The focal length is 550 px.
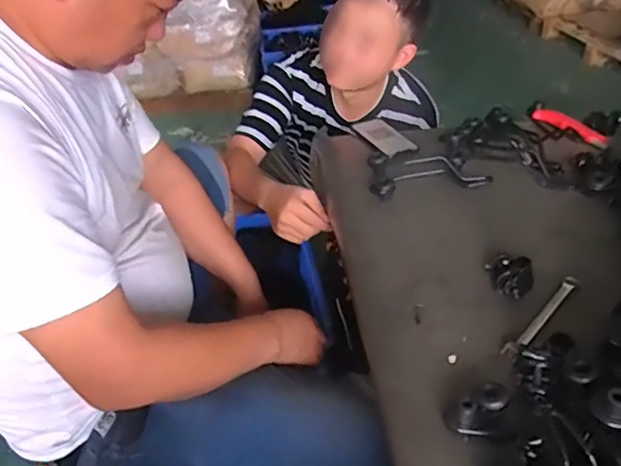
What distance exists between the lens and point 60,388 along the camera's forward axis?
640mm

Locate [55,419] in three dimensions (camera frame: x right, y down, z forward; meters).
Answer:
(-0.315, 0.231, 0.657)

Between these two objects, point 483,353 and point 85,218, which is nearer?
point 85,218

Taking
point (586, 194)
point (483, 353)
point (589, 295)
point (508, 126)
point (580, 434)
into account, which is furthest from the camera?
point (508, 126)

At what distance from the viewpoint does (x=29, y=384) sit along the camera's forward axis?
0.623m

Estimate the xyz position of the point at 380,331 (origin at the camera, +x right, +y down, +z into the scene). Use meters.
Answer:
(0.081, 0.115, 0.643)

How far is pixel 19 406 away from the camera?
0.642 meters

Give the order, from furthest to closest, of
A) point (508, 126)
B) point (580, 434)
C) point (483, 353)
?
point (508, 126), point (483, 353), point (580, 434)

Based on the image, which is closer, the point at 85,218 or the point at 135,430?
the point at 85,218

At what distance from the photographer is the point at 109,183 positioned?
63.5 centimetres

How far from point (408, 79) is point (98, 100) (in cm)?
85.8

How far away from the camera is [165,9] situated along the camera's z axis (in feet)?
1.871

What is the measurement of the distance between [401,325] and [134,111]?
50.2 cm

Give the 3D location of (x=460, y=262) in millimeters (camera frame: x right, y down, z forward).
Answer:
(201, 39, 751)

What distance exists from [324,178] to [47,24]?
546 millimetres

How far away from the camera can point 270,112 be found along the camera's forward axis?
1339 millimetres

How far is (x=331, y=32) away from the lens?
1.233m

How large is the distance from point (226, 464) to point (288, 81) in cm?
93.9

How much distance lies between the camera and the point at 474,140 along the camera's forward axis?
999 mm

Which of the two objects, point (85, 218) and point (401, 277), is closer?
point (85, 218)

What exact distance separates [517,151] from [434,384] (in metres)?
0.524

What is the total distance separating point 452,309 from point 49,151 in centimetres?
48.4

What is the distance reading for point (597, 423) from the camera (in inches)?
19.60
